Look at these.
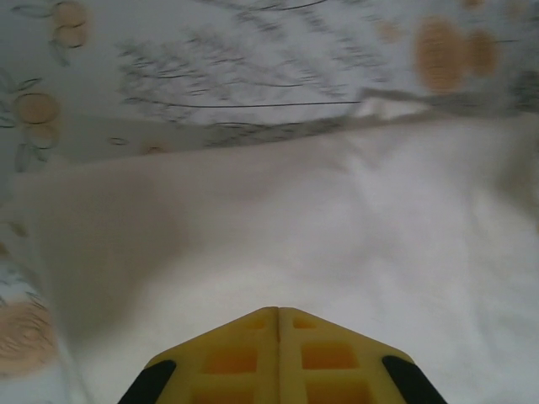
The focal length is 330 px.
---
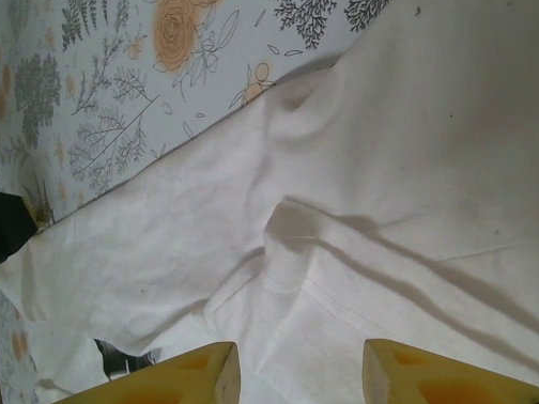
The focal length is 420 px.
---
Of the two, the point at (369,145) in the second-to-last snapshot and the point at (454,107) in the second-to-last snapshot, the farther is the point at (454,107) in the second-to-last snapshot.
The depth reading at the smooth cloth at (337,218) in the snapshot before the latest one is 16.3 cm.
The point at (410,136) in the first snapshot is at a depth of 18.1 cm.
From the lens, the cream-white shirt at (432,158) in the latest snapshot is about 13.4 cm away.
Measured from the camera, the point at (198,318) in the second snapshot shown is 22.2 cm away.
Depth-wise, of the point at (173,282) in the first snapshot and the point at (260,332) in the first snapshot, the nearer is the point at (260,332) in the first snapshot.
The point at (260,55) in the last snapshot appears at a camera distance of 18.6 cm.
